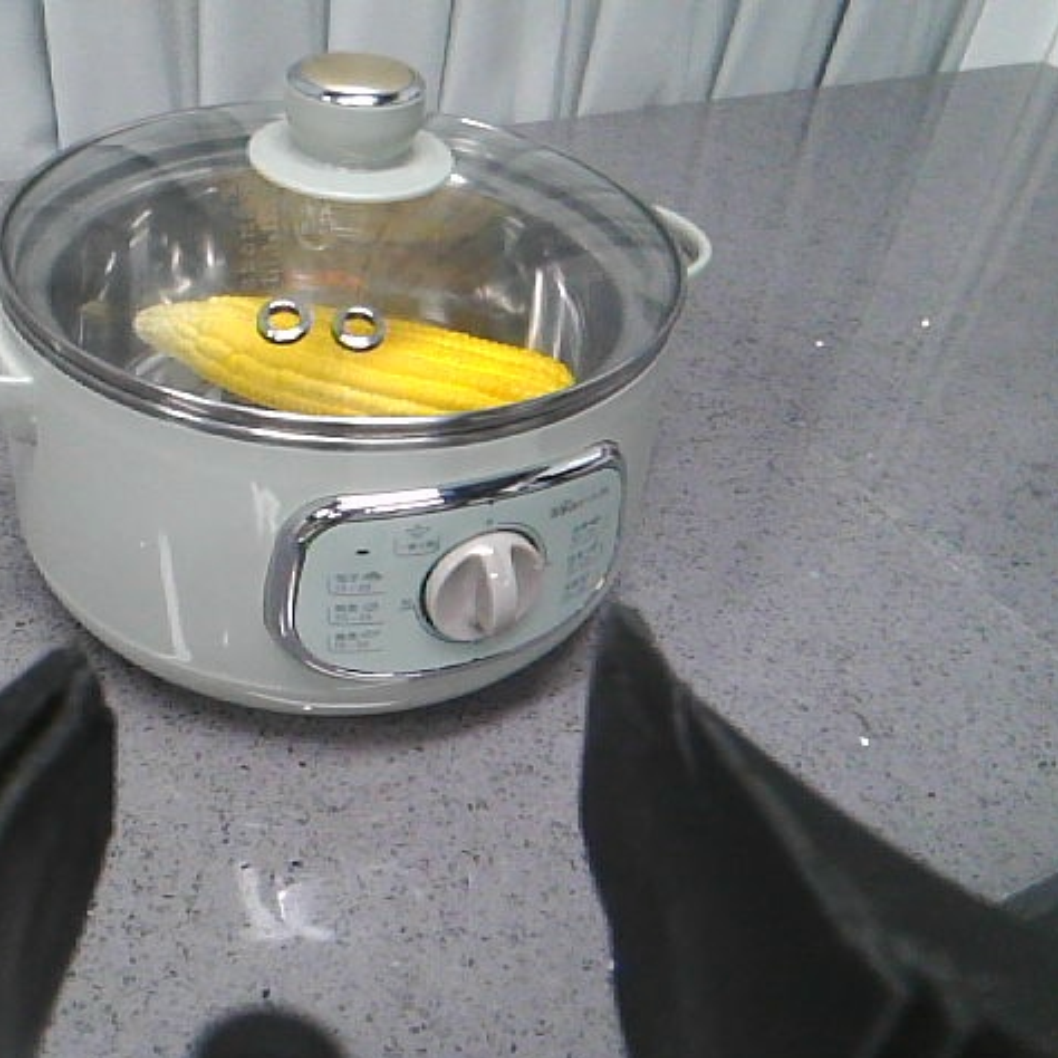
Q1. Please check if the knob located at (485, 585)'s width goes beyond 2cm. Format: JSON
A1. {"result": true}

Q2. When you look at this picture and think about how far things are from the camera, which would you say is nearer, the pot located at (271, 556) or the yellow corn located at (429, 369)? Format: JSON
A2. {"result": "pot"}

Q3. What's the camera's distance to the knob located at (485, 585), in cm? Round it. Format: JSON
A3. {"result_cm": 32}

